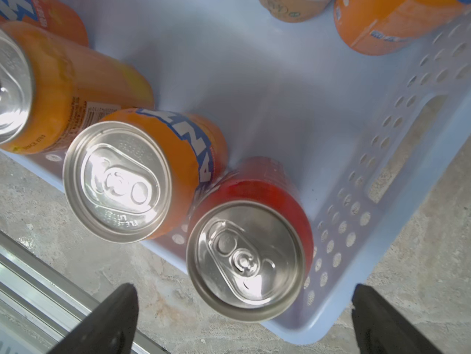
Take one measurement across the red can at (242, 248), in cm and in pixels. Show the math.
Actual size ≈ 5.5 cm
Edges: (191, 279), (304, 212)
Apparent size = √((304 − 191)² + (279 − 212)²) = 131 px
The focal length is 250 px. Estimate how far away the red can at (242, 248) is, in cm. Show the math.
Depth = focal length × actual size / apparent size = 250 × 5.5 / 131 = 10.5 cm
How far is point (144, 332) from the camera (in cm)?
26.4
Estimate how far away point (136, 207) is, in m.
0.117
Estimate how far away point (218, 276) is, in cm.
10.3
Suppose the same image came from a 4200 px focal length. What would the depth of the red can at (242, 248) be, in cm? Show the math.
Depth = focal length × actual size / apparent size = 4200 × 5.5 / 131 = 176.3 cm
